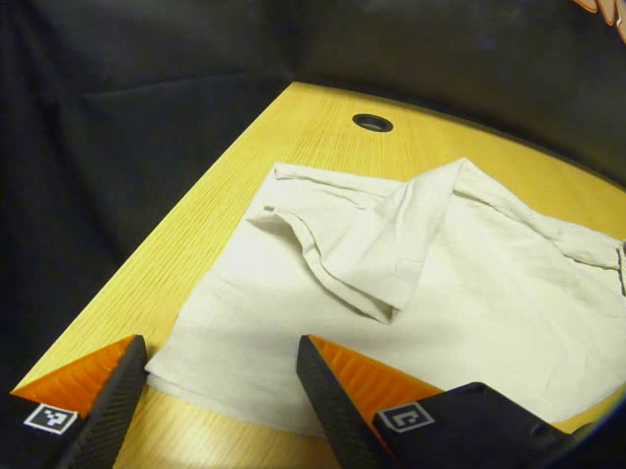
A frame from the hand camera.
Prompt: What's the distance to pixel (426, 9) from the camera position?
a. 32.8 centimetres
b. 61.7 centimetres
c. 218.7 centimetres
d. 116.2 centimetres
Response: a.

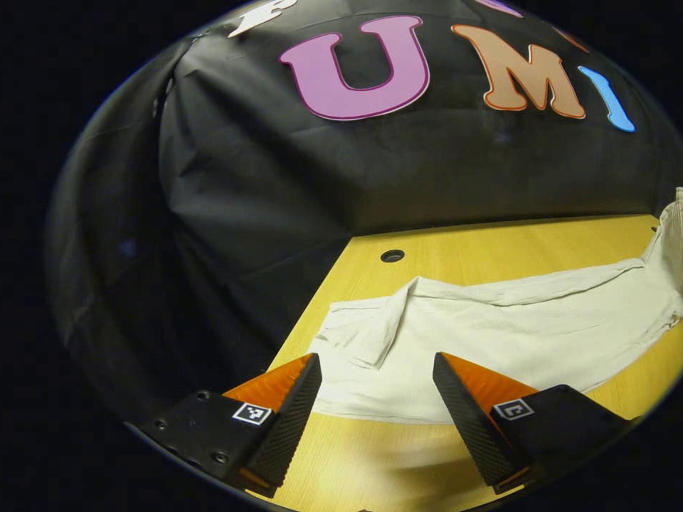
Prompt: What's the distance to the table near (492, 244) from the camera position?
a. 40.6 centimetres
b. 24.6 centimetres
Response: a.

